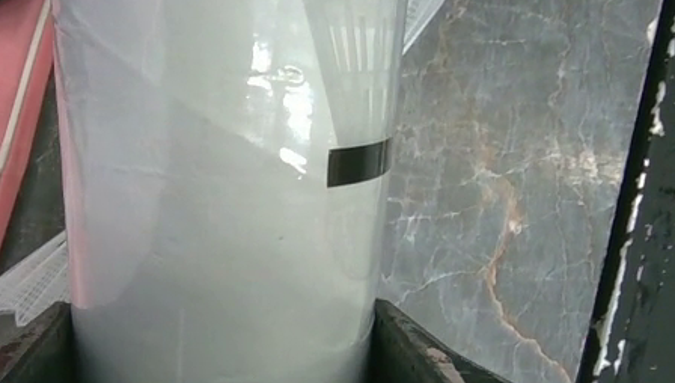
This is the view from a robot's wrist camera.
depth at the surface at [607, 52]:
32.3cm
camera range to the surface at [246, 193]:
10.1cm
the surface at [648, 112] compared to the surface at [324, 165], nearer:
the surface at [324, 165]
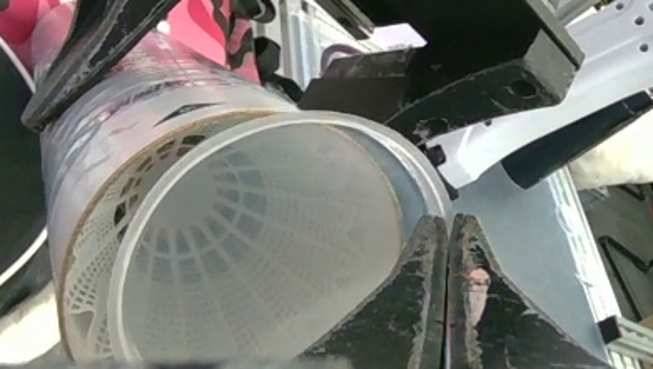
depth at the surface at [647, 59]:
41.4cm
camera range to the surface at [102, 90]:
19.3cm
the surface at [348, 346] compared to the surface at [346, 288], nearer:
the surface at [348, 346]
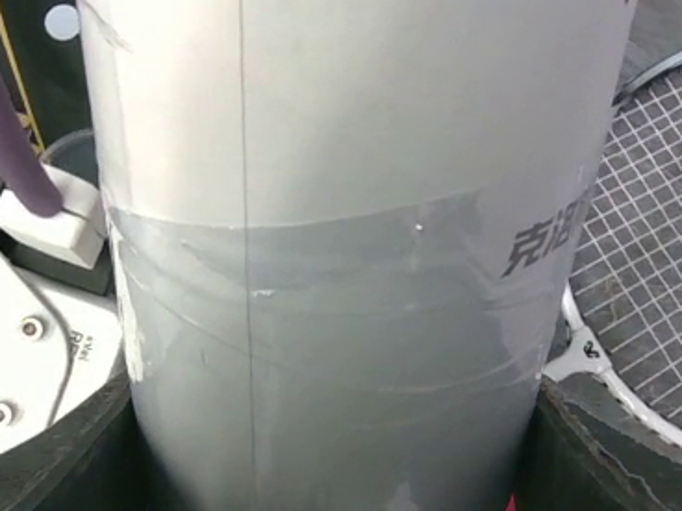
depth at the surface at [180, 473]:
10.8cm
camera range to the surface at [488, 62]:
7.6cm
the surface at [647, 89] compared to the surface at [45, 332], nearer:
the surface at [45, 332]
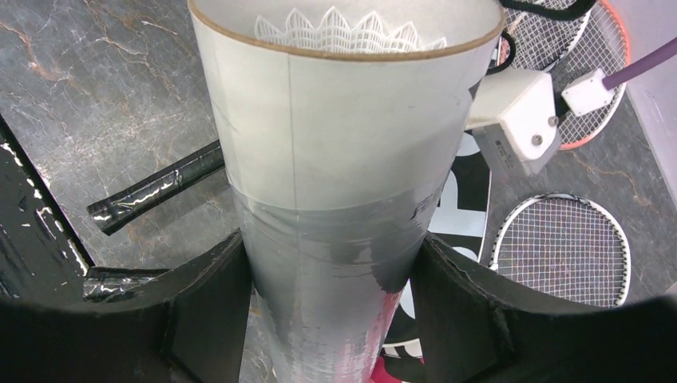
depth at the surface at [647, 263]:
50.5cm
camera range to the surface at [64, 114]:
32.1cm
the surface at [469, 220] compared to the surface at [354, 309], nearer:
the surface at [354, 309]
